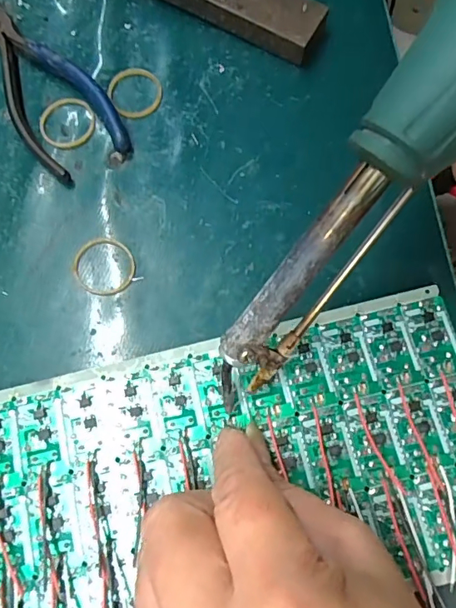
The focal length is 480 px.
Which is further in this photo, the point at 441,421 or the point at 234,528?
the point at 441,421

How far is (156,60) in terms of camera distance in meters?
0.27

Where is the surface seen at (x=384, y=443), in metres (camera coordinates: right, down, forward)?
(0.065, 0.058, 0.197)

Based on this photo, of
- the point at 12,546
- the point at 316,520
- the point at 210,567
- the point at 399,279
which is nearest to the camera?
the point at 210,567

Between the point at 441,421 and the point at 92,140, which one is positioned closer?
the point at 441,421

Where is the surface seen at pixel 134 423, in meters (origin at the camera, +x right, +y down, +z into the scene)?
(-0.039, 0.050, 0.201)

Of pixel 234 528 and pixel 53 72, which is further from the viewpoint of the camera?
pixel 53 72

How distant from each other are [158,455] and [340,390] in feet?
0.27

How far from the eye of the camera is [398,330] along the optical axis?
0.21m

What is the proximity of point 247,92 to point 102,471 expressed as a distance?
205 millimetres

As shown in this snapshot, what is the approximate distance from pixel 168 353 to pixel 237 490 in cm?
8.0

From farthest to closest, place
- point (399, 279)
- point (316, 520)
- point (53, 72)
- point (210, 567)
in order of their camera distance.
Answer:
point (53, 72) > point (399, 279) > point (316, 520) > point (210, 567)

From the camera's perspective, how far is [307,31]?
25.0 centimetres

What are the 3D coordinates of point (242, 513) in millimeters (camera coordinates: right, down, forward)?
(4, 59, 135)

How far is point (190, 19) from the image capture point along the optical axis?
271 millimetres

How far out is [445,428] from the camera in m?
0.20

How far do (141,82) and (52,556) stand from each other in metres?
0.23

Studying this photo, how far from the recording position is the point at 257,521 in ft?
0.43

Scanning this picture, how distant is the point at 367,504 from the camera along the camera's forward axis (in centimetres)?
19.2

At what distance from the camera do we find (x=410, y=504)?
0.628ft

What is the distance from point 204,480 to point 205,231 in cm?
11.6

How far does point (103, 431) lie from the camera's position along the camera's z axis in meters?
0.20

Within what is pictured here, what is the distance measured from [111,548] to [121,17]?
0.902 ft
